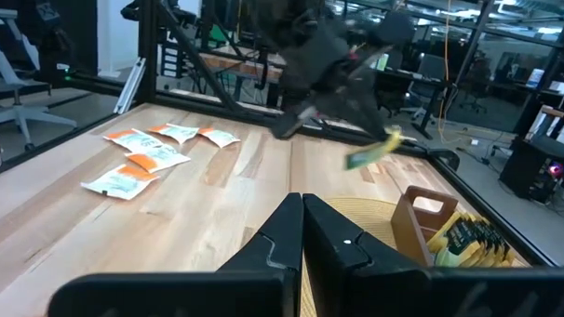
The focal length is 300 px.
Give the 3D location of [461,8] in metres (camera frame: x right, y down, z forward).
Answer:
(2.052, -1.715, 3.435)

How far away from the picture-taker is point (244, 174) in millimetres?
510

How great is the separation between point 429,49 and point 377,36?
377.1 cm

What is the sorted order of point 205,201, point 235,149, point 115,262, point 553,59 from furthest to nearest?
point 553,59, point 235,149, point 205,201, point 115,262

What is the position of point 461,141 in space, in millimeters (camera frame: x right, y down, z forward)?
(2313, -216, 3887)

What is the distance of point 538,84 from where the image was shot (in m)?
3.53

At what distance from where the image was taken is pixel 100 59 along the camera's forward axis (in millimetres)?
2621

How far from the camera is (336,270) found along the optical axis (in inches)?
2.69

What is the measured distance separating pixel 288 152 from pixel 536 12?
177.48 inches

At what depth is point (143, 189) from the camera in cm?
40.8

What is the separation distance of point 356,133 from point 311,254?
0.74 meters

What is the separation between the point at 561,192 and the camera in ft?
9.45

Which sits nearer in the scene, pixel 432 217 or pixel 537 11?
pixel 432 217

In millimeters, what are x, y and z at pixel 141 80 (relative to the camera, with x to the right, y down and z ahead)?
(-334, -185, 708)

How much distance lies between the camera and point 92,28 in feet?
7.52

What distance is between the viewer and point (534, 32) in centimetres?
356.4

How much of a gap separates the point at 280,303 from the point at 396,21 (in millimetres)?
326

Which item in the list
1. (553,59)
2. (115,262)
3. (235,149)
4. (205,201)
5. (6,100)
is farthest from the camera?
(553,59)

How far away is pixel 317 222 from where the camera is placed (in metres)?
0.08

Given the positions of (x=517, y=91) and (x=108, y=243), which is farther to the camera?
(x=517, y=91)

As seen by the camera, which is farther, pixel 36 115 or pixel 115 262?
pixel 36 115

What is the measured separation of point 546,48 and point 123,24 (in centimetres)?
457.4

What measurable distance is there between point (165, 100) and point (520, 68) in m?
4.36
